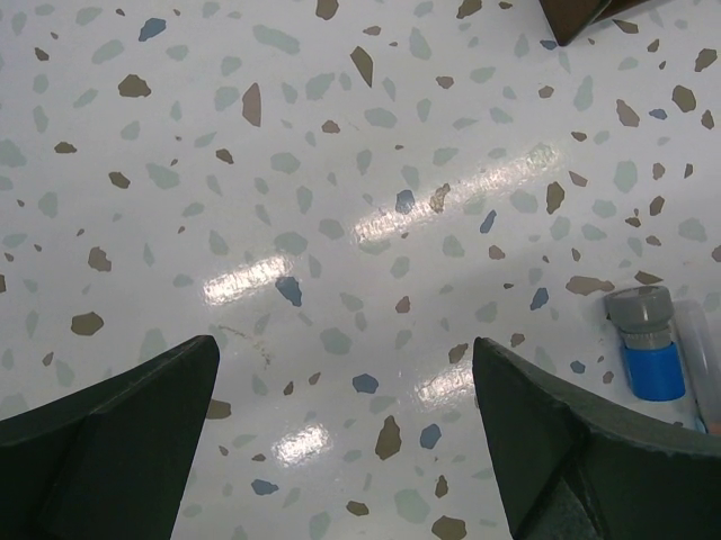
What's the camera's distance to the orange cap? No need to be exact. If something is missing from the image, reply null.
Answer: null
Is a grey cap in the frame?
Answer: yes
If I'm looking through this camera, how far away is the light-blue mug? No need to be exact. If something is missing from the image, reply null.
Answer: null
